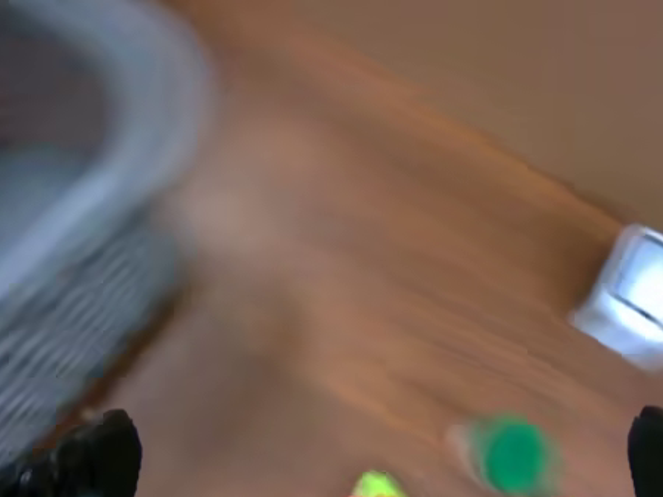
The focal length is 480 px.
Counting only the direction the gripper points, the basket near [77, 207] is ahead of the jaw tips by 128 millimeters.
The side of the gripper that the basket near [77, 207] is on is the left.
